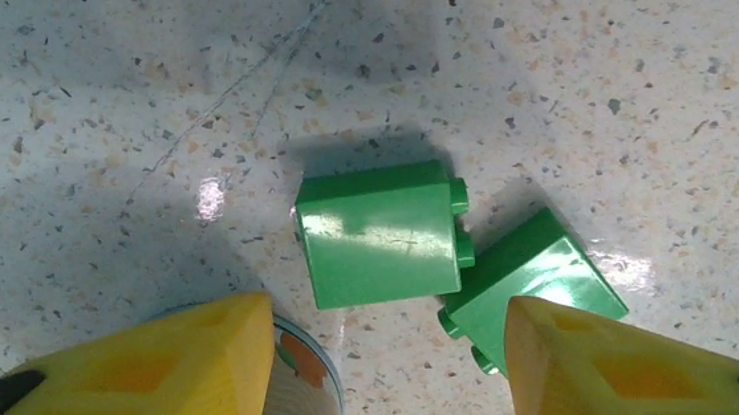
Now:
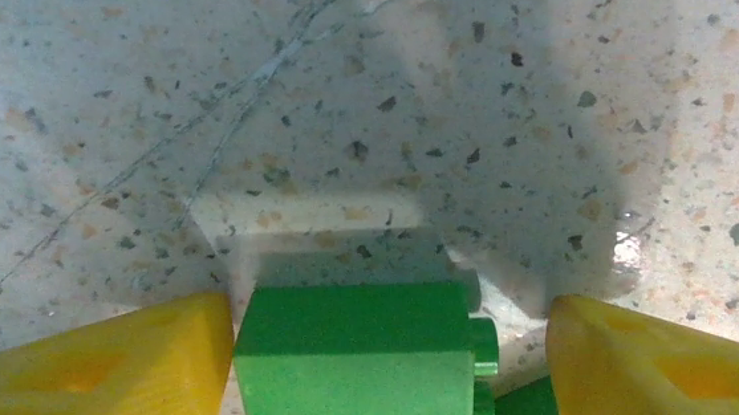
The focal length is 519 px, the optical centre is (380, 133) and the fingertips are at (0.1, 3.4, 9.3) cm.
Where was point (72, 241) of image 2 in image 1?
[181, 156]
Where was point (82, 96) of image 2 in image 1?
[193, 51]
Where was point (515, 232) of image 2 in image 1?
[470, 119]
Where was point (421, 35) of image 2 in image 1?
out of view
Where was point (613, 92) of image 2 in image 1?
[513, 16]
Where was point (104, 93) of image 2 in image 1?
[206, 48]
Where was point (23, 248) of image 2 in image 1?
[149, 165]
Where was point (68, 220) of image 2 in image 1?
[179, 140]
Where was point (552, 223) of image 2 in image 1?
[493, 110]
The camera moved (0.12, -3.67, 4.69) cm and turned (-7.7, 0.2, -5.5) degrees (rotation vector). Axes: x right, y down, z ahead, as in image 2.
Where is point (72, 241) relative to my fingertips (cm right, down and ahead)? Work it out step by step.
Same point in image 1: (181, 156)
Lens distortion: small
Without the rotation = (181, 156) rotated by (7.7, -0.2, 5.5) degrees = (180, 67)
Disparity in y = 67 - 241 = -174 px
Pixels from centre = 67 - 133 = -66 px
Depth = (focal length * move down - pixels from centre * move ahead) / disparity = (519 * (-3.67) - (-66) * 4.69) / (-174) = (-1904.73 - (-309.54)) / (-174) = -1595.19 / (-174) = 9.2 cm
Right of the camera = (x - centre x) * depth / focal length = (72 - 380) * 9.2 / 519 = -5.5 cm
Down from the camera = (y - centre y) * depth / focal length = (241 - 133) * 9.2 / 519 = 1.9 cm
From the fingertips = (right, down, depth) - fingertips = (-5.5, 1.9, 9.2) - (0.1, 3.4, 9.3) = (-5.6, -1.5, -0.1) cm
Between the fingers? no
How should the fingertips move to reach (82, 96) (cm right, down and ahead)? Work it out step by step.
Same point in image 1: (193, 51)
Lens distortion: small
Without the rotation = (193, 51) rotated by (7.7, -0.2, 5.5) degrees = (197, -41)
Disparity in y = -41 - 96 = -137 px
Pixels from centre = -41 - 133 = -174 px
Depth = (focal length * move down - pixels from centre * move ahead) / disparity = (519 * (-3.67) - (-174) * 4.69) / (-137) = (-1904.73 - (-816.06)) / (-137) = -1088.67 / (-137) = 7.9 cm
Right of the camera = (x - centre x) * depth / focal length = (82 - 380) * 7.9 / 519 = -4.5 cm
Down from the camera = (y - centre y) * depth / focal length = (96 - 133) * 7.9 / 519 = -0.6 cm
From the fingertips = (right, down, depth) - fingertips = (-4.5, -0.6, 7.9) - (0.1, 3.4, 9.3) = (-4.6, -4.0, -1.4) cm
Between the fingers? no
